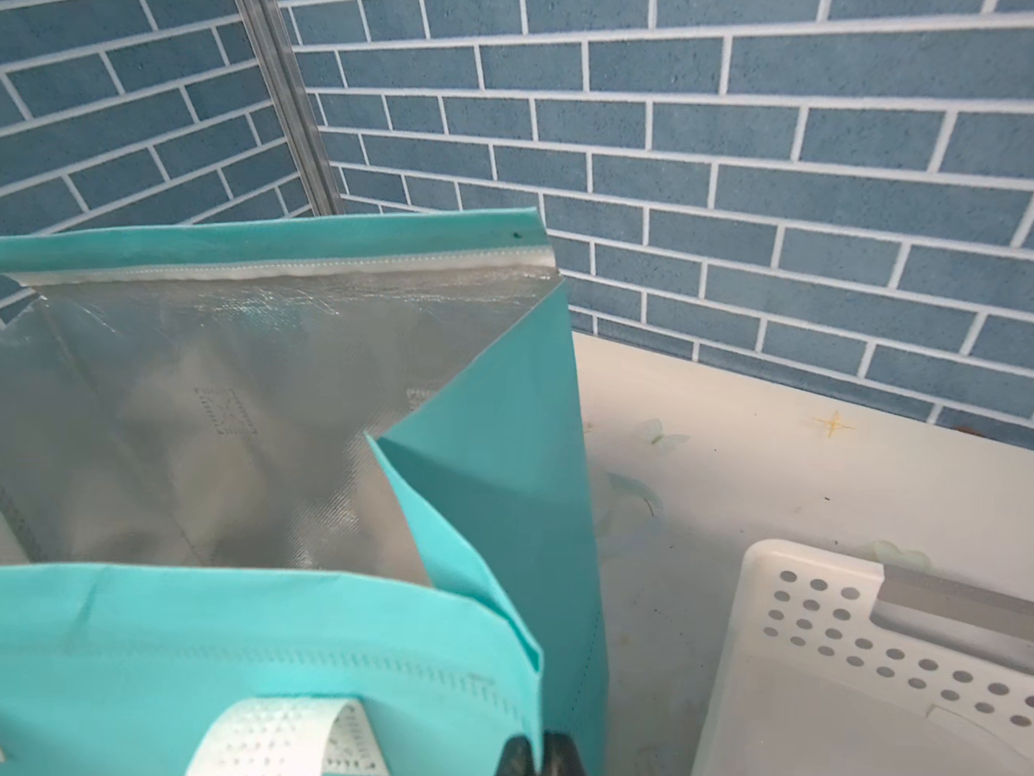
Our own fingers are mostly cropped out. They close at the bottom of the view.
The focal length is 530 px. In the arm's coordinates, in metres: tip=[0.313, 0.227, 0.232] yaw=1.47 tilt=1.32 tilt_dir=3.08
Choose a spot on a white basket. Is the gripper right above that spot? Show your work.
White basket: pixel (903, 773)
Spot straight below the gripper: (529, 756)
Offset right in the image ~ 0.174 m
Offset up in the image ~ 0.071 m, ignoring height (the point only appears below the landing spot because of the viewpoint)
Image right, in the arm's axes = (cos(yaw), sin(yaw)) = (cos(1.47), sin(1.47)) = (0.101, 0.995)
Image up, in the arm's axes = (-sin(yaw), cos(yaw)) = (-0.995, 0.101)
Move = offset right * image right + offset up * image up = 0.174 * (0.101, 0.995) + 0.071 * (-0.995, 0.101) = (-0.053, 0.180) m
Target = tip + move = (0.313, 0.227) + (-0.053, 0.180) = (0.260, 0.407) m
Distance to move = sqrt((-0.053)**2 + 0.180**2) = 0.188 m
Lined up (within 0.02 m)? 0.188 >= 0.02, so no
